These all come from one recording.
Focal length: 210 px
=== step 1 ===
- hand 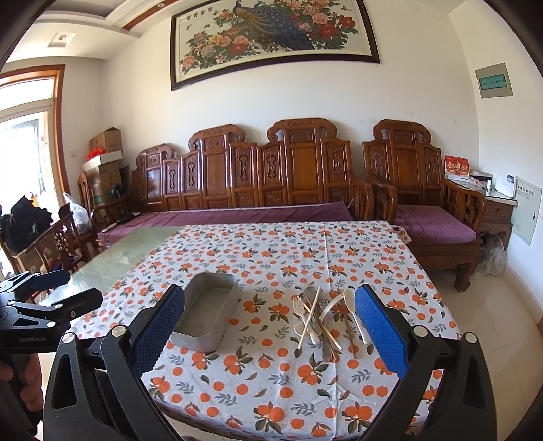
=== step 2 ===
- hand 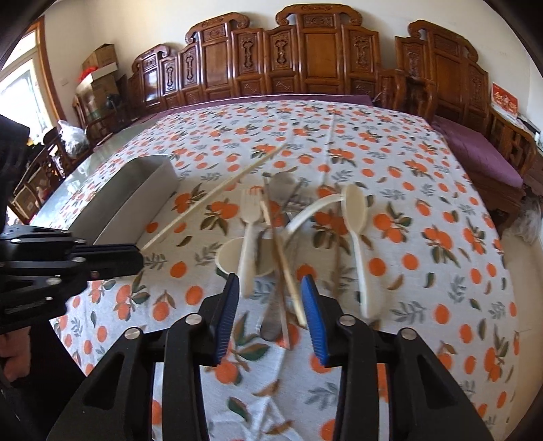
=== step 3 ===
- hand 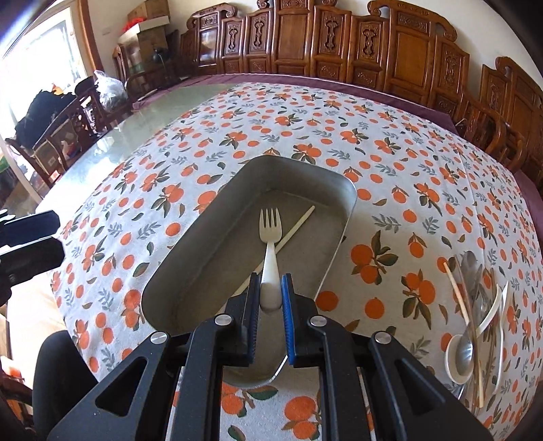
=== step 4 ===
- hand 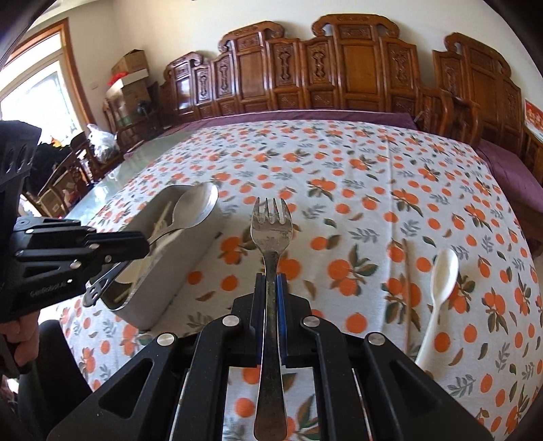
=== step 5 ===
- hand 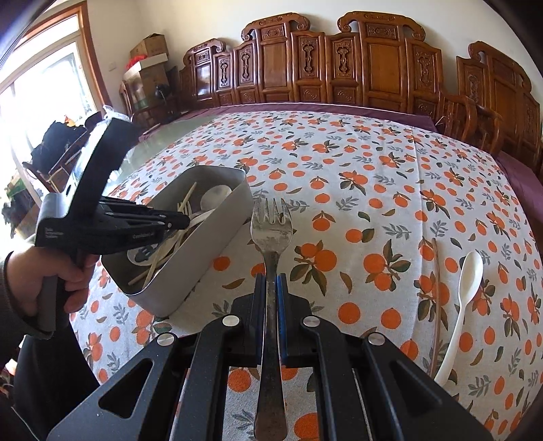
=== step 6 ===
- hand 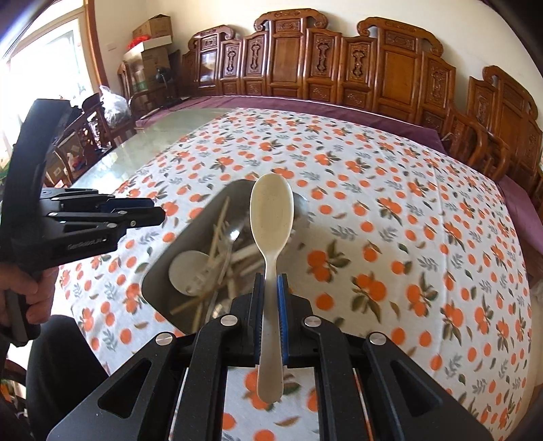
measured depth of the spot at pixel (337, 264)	0.25m.
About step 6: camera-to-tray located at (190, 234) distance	0.25m.
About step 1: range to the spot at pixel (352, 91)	1.25m.
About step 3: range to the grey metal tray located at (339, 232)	0.22m.
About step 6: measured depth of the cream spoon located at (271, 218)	0.15m.
